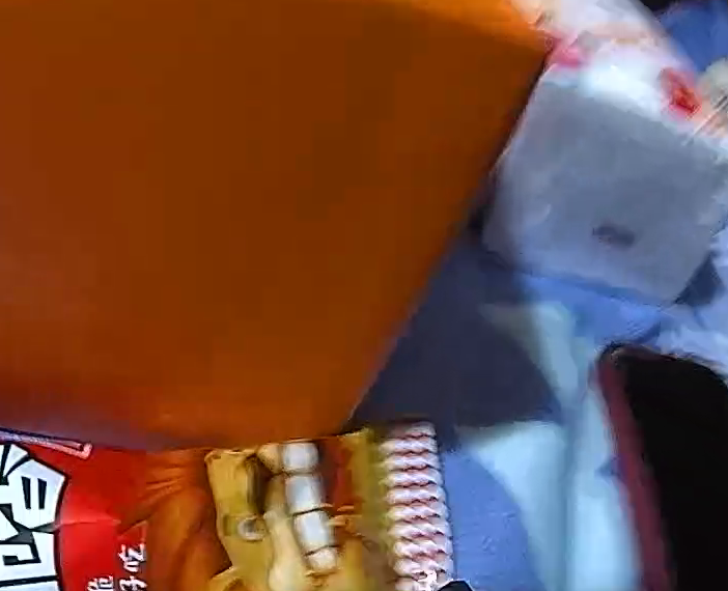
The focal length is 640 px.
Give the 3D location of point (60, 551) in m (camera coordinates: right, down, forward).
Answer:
(-0.051, 0.043, 0.093)

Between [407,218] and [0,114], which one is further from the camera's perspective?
[407,218]

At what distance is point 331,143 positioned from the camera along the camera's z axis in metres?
0.081

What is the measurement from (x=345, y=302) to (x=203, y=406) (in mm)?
41

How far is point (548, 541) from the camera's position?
0.155 meters

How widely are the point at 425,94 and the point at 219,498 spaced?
3.17 inches

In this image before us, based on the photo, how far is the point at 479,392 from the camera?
184 millimetres

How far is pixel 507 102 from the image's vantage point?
0.257 feet

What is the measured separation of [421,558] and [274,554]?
3.2 cm

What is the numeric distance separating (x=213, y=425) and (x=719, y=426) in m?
0.193

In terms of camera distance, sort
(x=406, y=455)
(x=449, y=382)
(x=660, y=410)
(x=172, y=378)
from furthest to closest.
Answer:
(x=660, y=410)
(x=449, y=382)
(x=406, y=455)
(x=172, y=378)

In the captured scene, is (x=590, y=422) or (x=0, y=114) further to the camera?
(x=590, y=422)

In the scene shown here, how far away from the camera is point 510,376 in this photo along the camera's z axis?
189 mm

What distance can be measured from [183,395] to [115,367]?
0.015 m

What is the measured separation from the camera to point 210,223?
0.088 metres

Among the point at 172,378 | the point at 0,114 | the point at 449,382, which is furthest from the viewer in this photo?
the point at 449,382

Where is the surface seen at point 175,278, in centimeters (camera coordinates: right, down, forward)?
(-2.9, -0.3, 9.6)

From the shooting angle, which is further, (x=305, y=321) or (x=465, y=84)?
(x=305, y=321)

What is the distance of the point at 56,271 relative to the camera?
0.092 m

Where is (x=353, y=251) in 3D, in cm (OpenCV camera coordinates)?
(-0.1, -0.6, 9.5)

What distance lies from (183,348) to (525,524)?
97 mm

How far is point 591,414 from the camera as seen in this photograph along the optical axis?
20.0cm

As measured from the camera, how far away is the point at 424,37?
7.1 centimetres
